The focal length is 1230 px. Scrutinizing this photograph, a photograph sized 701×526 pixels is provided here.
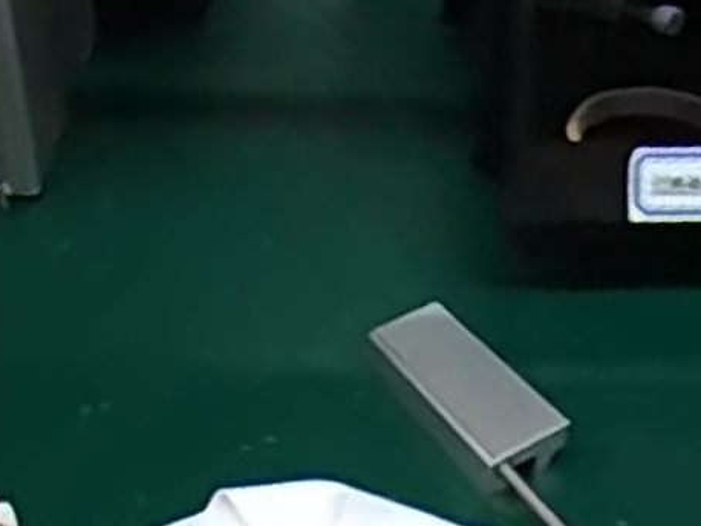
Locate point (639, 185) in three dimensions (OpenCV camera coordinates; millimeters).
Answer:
(114, -31, 489)

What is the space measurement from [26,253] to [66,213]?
0.092 feet

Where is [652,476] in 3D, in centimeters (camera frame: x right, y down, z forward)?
(10.9, 7.7, 45.3)

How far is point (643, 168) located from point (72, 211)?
25.3cm

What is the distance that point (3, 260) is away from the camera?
53.9 cm

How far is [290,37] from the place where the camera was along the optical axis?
79.4 centimetres

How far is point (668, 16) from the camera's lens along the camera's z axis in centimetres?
66.0

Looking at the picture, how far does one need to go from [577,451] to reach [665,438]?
35mm

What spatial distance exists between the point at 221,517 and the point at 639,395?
0.570 feet

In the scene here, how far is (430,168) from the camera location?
62.0cm

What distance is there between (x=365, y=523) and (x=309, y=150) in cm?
24.7

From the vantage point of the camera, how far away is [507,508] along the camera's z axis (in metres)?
0.44

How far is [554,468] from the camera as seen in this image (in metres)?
0.45

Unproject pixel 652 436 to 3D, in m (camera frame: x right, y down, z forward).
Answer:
(0.113, 0.065, 0.469)

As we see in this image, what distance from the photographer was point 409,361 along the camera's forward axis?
470 millimetres

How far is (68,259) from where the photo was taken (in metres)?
0.54

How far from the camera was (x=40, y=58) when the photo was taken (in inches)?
21.02
